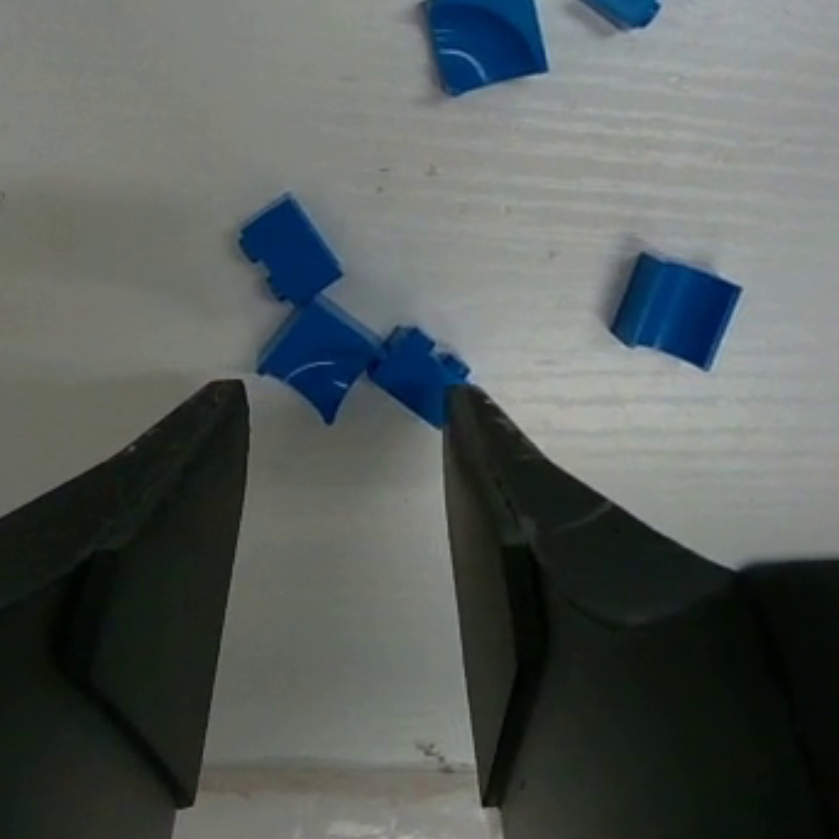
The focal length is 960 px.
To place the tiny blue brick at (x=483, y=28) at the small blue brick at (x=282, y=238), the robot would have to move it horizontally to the left in the image.
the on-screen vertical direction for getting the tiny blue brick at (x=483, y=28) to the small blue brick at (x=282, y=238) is down
